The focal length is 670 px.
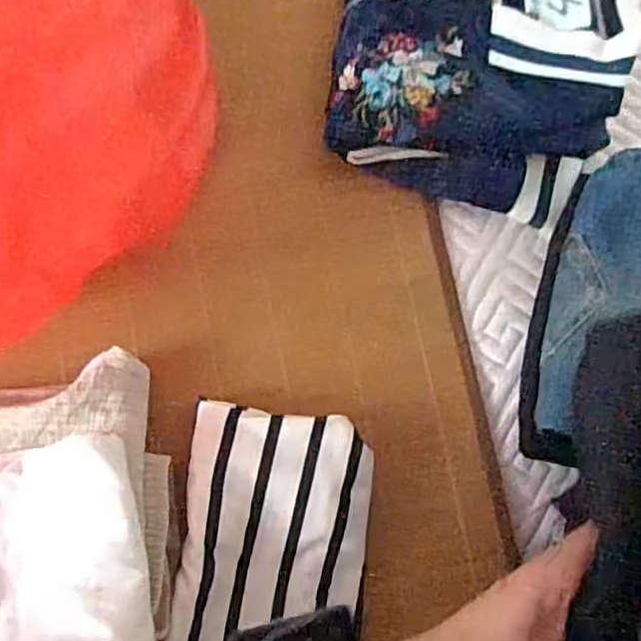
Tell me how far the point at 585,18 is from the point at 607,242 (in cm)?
19.8

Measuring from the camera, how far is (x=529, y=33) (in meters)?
0.620

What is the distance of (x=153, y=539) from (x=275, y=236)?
286 millimetres

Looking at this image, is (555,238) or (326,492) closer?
(326,492)

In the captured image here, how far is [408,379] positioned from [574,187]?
9.11 inches

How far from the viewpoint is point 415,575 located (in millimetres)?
535

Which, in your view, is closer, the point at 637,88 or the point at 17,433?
the point at 17,433

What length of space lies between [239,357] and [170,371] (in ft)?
0.200

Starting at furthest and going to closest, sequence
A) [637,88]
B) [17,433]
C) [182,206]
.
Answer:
1. [637,88]
2. [182,206]
3. [17,433]

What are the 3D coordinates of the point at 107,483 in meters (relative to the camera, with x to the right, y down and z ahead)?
(-0.158, 0.122, 0.478)

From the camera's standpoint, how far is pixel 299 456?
1.736 ft

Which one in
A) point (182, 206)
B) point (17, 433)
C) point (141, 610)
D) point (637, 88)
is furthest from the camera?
point (637, 88)

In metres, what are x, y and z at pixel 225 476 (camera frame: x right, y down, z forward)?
(-0.075, 0.125, 0.516)

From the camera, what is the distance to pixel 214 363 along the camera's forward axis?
581mm

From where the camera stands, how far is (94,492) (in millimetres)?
476

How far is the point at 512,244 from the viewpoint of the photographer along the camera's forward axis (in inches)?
25.12

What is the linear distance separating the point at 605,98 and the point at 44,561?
1.949ft

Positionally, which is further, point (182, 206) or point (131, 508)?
point (182, 206)

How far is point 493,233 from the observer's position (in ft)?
2.106

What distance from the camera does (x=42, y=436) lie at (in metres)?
0.515

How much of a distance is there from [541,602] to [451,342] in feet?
1.066

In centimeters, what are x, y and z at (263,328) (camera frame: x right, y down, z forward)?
(-5.1, 1.0, 59.6)

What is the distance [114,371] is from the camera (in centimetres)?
53.2
